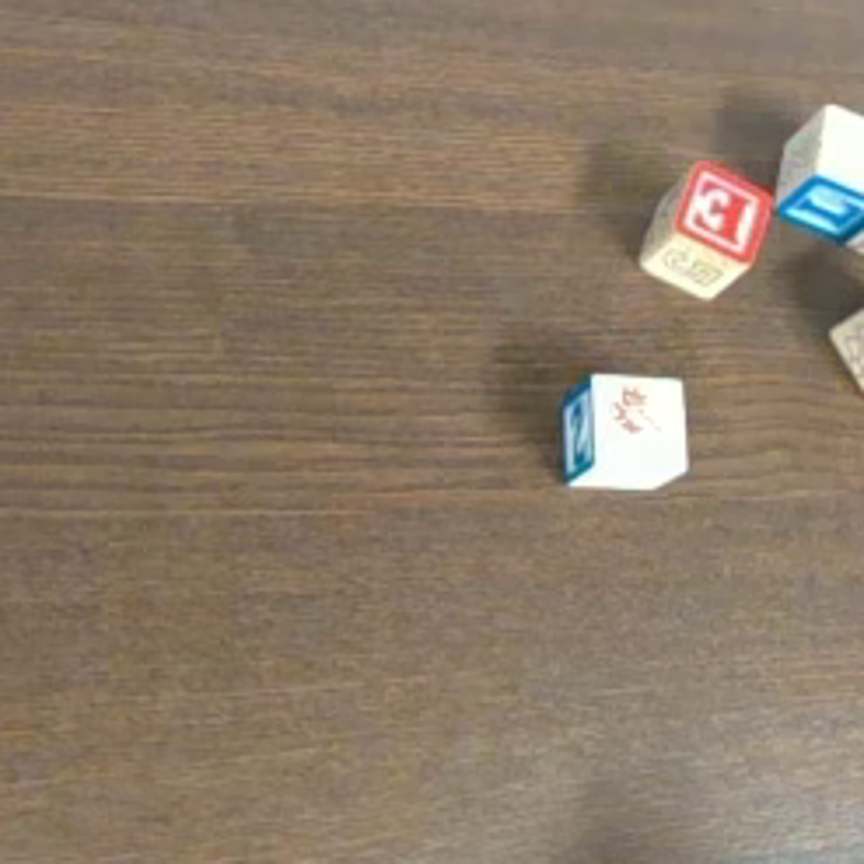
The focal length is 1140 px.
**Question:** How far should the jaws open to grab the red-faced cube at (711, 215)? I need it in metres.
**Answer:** approximately 0.036 metres

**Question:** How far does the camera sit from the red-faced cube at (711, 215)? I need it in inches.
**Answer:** approximately 15.1 inches

